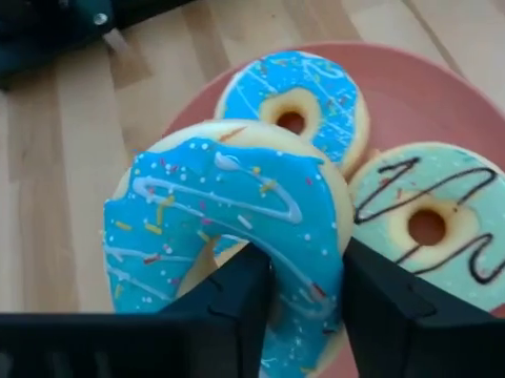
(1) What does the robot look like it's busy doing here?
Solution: moving a toy donut
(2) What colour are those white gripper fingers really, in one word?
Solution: Black
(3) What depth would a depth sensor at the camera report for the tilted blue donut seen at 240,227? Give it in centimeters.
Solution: 8.9 centimetres.
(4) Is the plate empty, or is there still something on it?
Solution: The plate still has donuts on it.
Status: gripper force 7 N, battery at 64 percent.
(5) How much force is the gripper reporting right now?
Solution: The gripper is reporting a force of 7 N.
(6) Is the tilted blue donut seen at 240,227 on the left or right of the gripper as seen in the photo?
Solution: Left.
